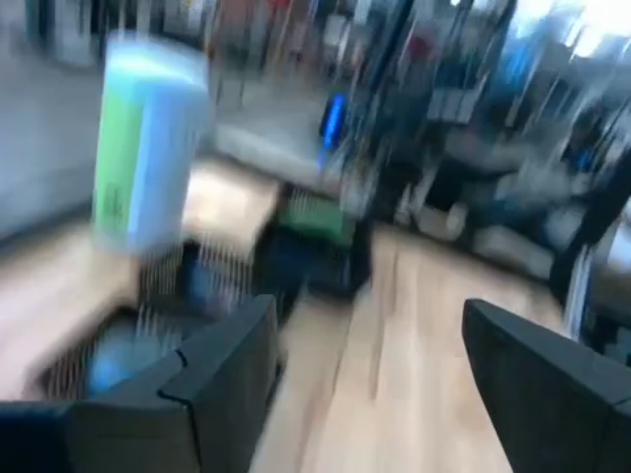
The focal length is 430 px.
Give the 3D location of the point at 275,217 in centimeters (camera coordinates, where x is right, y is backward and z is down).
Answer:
(-6.1, -65.8, -2.9)

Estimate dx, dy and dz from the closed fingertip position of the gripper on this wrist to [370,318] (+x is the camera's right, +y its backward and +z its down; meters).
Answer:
(0.057, -0.447, 0.088)

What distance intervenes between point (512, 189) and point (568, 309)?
0.48 metres

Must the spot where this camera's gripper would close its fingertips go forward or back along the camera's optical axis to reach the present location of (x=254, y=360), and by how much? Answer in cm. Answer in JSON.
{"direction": "back", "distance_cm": 2.5}

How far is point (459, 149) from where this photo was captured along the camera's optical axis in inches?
44.86

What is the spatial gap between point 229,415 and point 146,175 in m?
0.47

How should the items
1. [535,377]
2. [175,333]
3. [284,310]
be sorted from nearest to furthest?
[535,377], [175,333], [284,310]

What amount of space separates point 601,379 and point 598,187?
34.17 inches

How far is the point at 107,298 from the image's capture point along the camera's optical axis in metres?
0.43

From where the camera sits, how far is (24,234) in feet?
1.55

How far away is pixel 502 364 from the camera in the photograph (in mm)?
85

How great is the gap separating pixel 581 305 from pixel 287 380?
25.14 inches

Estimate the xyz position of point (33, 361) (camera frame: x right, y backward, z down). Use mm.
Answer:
(-228, -349, 101)

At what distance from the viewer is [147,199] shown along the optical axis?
0.51m

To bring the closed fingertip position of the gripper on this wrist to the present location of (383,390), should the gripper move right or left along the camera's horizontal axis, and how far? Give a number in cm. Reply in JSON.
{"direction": "right", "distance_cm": 5.8}

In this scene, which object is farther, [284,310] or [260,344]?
[284,310]

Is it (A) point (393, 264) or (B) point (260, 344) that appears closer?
(B) point (260, 344)

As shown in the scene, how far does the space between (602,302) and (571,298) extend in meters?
0.16

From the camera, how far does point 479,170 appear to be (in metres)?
1.13

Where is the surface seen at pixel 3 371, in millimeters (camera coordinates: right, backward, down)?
(-241, -335, 104)

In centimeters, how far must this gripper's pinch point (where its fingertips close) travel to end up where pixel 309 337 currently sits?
38.9

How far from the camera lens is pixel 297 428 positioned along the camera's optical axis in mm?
376

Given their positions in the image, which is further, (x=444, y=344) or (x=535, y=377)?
(x=444, y=344)

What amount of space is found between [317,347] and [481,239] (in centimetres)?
60.0

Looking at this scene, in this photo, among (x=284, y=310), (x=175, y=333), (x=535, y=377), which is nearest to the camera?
(x=535, y=377)

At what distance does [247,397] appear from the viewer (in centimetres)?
8.2

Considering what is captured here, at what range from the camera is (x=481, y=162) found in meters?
1.13
